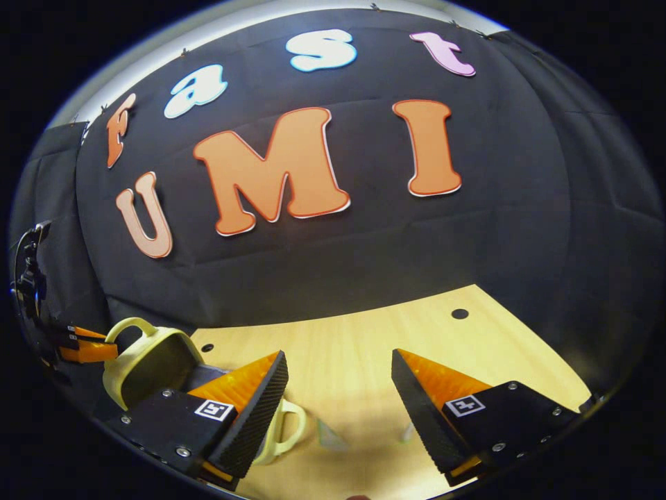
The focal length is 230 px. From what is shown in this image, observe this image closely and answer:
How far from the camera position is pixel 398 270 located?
65.6 centimetres

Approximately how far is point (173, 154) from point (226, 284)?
492 millimetres

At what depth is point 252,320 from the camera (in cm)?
74.3

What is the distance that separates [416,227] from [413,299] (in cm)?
29.1

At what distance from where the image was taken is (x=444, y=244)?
61.8 cm

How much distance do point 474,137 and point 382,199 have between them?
36.2 centimetres

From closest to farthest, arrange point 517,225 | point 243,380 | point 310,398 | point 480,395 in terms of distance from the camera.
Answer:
point 480,395, point 243,380, point 310,398, point 517,225

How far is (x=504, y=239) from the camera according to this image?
605 mm

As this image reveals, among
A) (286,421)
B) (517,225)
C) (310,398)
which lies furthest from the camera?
(517,225)

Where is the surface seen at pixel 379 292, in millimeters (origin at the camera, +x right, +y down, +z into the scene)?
(147, 153, 693)

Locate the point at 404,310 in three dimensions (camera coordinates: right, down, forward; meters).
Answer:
(0.228, 0.217, 0.673)

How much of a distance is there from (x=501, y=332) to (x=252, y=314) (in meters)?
0.79

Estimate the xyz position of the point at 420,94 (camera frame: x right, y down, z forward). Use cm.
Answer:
(22.8, -46.2, 41.7)

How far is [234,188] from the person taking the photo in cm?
51.9

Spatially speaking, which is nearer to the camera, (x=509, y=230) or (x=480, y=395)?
(x=480, y=395)

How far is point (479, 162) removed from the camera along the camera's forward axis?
0.50 m

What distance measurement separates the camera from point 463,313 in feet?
1.84

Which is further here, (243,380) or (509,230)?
(509,230)

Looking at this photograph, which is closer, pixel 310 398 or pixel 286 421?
pixel 286 421

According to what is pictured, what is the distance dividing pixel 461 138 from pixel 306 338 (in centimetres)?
80.6

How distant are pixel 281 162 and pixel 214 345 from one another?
0.73 metres

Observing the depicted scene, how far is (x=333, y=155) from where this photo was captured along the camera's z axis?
498 mm

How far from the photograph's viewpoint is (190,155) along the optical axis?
46.6 cm
